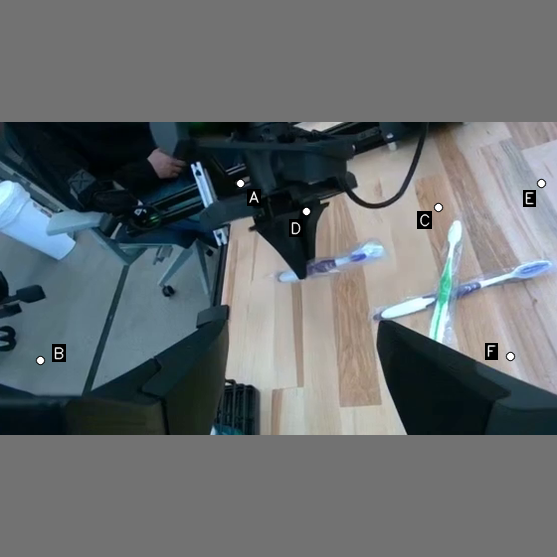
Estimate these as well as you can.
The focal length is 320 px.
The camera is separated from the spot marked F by thirty-two centimetres.
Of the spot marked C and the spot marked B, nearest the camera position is the spot marked C.
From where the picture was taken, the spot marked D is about thirty-four centimetres away.
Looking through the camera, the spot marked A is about sixty-three centimetres away.
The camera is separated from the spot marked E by thirty-nine centimetres.
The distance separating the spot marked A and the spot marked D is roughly thirty-four centimetres.
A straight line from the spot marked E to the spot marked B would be two hundred sixty-three centimetres long.
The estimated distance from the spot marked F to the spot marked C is twenty-one centimetres.
